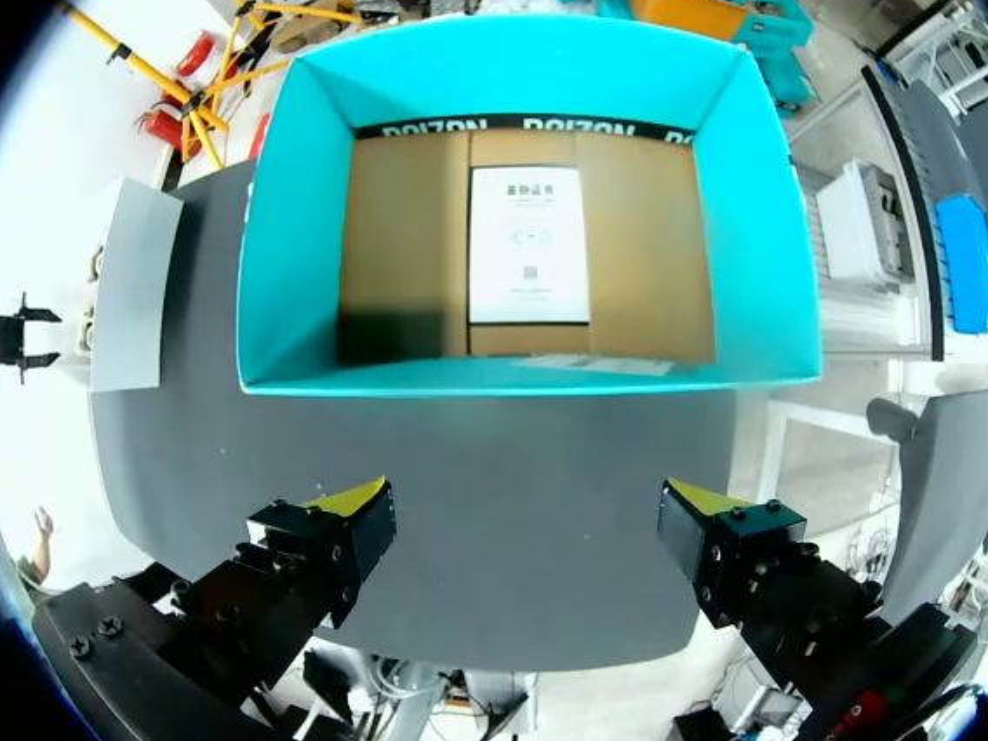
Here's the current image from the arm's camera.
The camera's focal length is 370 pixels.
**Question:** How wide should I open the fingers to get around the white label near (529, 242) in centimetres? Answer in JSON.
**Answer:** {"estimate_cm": 12}

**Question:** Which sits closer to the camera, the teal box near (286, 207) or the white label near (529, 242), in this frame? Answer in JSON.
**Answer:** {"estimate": "teal box"}

